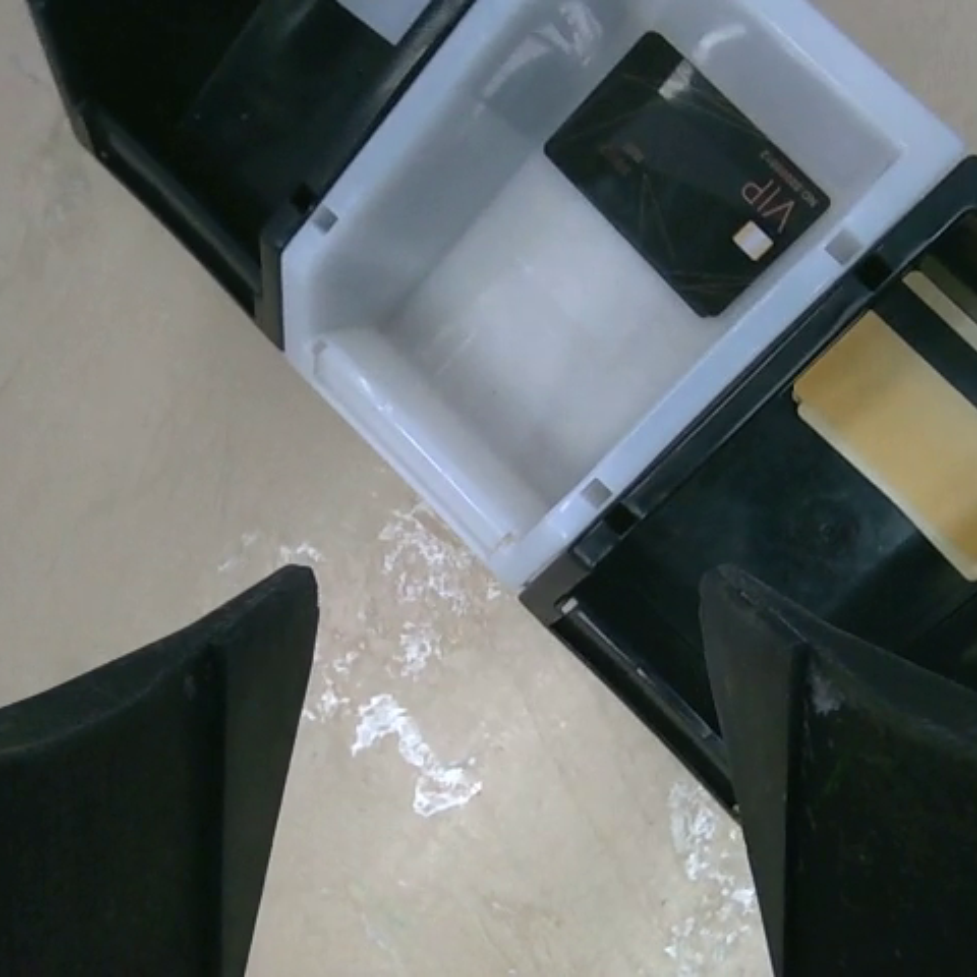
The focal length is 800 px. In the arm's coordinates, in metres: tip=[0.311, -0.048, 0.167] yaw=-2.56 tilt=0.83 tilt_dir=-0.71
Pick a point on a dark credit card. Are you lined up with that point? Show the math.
Dark credit card: at (670, 161)
Going straight down, the gripper lands at: (592, 527)
Offset right in the image ~ 0.014 m
Offset up in the image ~ 0.118 m
Image right, in the arm's axes = (cos(yaw), sin(yaw)) = (cos(-2.56), sin(-2.56)) = (-0.836, -0.549)
Image up, in the arm's axes = (-sin(yaw), cos(yaw)) = (0.549, -0.836)
Move = offset right * image right + offset up * image up = 0.014 * (-0.836, -0.549) + 0.118 * (0.549, -0.836) = (0.053, -0.106) m
New position = tip + move = (0.311, -0.048) + (0.053, -0.106) = (0.364, -0.154) m
Length of the move = sqrt(0.053**2 + (-0.106)**2) = 0.119 m
Lined up (within 0.02 m)? 0.119 >= 0.02, so no
